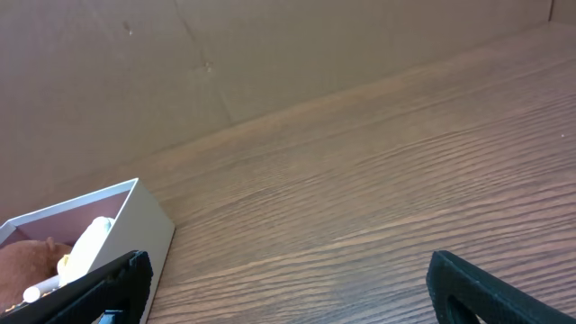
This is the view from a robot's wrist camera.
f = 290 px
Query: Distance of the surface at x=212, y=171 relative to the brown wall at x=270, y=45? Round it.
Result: approx 10 inches
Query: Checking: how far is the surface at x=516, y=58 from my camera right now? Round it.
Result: Somewhere near 19 inches.
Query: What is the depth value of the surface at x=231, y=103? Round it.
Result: The camera is 24 inches from the surface at x=231, y=103.
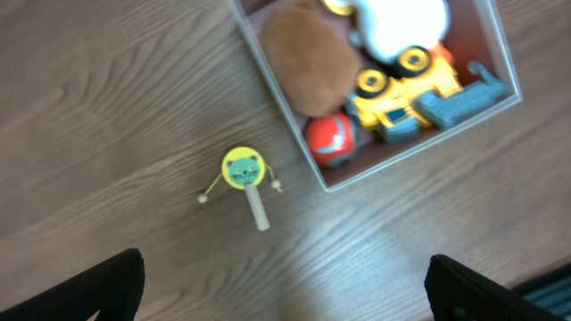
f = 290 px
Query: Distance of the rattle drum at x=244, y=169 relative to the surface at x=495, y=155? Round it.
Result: approx 12 inches
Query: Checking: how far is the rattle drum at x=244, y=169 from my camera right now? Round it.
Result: Somewhere near 13 inches.
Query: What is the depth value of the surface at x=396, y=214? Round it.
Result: The camera is 15 inches from the surface at x=396, y=214.
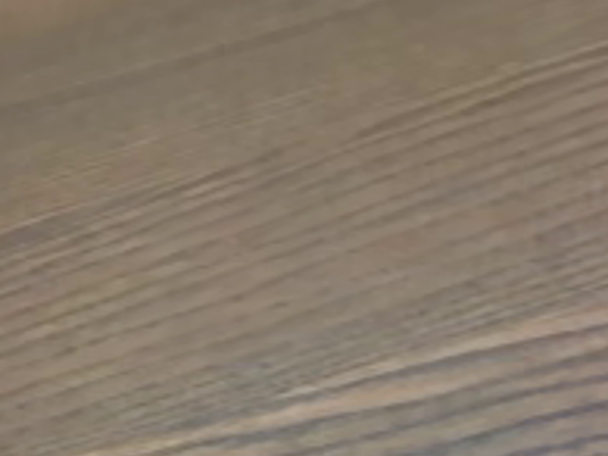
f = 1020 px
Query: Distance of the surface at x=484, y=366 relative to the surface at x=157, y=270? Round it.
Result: approx 5 inches
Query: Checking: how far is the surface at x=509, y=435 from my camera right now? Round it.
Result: Somewhere near 12 inches.
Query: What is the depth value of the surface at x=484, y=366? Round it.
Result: The camera is 12 inches from the surface at x=484, y=366.
